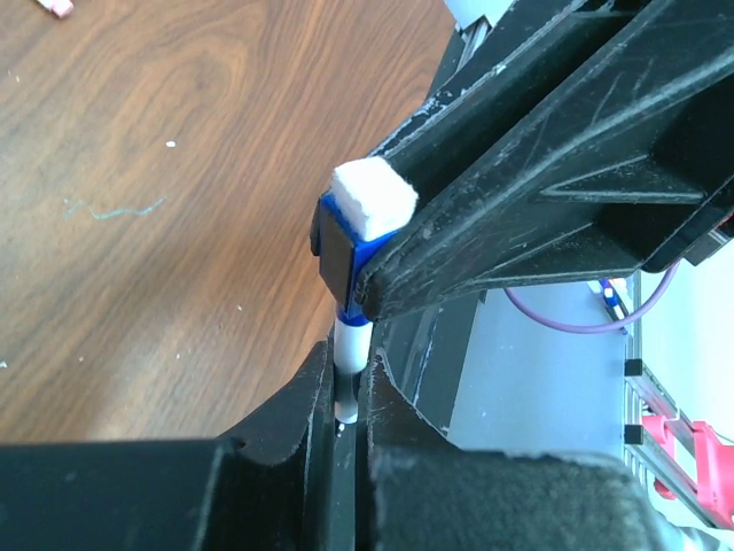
distance camera to pixel 397,290 ... 77 millimeters
pixel 678,177 z distance from camera ... 97 millimeters
farther of pixel 22,520 and pixel 75,29 ... pixel 75,29
